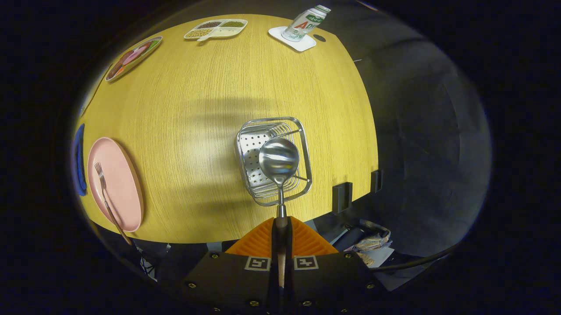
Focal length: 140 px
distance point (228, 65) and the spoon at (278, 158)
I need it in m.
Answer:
0.267
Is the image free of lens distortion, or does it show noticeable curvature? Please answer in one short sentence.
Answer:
The image shows noticeable fisheye curvature, with darkened edges.
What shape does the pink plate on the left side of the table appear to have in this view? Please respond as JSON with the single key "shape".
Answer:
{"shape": "oval"}
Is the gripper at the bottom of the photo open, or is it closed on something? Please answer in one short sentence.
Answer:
The gripper is closed on the handle of a metal utensil.
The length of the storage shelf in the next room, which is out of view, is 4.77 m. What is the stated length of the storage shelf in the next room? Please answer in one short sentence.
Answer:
The stated length of the storage shelf is 4.77 m.
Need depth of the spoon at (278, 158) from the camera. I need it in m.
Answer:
0.142
